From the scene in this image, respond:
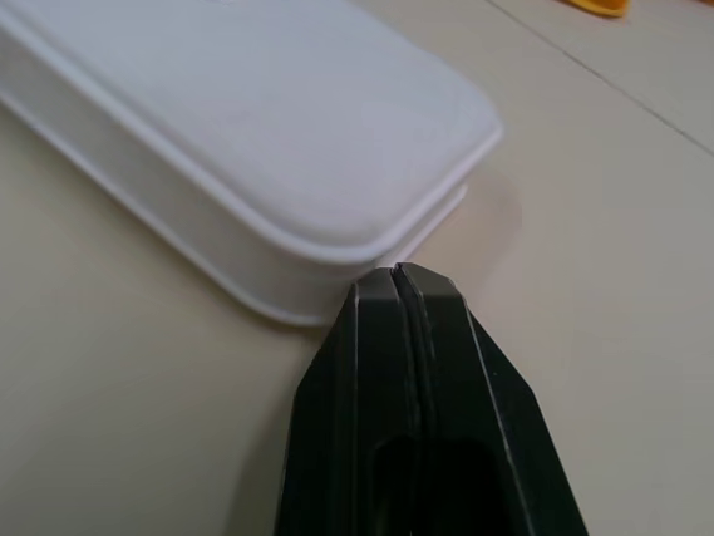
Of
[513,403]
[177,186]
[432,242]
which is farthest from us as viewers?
[432,242]

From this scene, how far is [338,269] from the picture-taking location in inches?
3.24

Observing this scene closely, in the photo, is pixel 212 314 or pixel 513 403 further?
pixel 212 314

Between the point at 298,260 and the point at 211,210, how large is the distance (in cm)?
1.8

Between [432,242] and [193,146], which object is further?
[432,242]

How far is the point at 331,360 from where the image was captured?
66mm

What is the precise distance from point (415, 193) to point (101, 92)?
5.7 cm

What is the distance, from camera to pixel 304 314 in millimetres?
93

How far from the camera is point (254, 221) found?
0.259ft

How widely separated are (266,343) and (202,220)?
2.6 centimetres

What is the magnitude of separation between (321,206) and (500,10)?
0.785 feet

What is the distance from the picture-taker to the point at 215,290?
97mm

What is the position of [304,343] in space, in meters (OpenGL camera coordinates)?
(-0.010, -0.014, -0.094)

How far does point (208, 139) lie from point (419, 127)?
4.6cm

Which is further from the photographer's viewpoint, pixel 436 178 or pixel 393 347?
pixel 436 178

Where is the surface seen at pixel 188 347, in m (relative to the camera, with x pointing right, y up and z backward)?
(-0.031, -0.015, -0.092)

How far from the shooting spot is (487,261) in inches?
4.92

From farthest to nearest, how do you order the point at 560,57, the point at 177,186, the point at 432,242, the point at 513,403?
the point at 560,57 → the point at 432,242 → the point at 177,186 → the point at 513,403

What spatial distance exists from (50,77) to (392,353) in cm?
7.7

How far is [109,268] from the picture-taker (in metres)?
0.096

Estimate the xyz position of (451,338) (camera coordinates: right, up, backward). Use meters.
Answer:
(0.013, -0.009, -0.067)

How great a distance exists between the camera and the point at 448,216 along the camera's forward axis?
0.427ft

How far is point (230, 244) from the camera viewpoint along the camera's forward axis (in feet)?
0.284
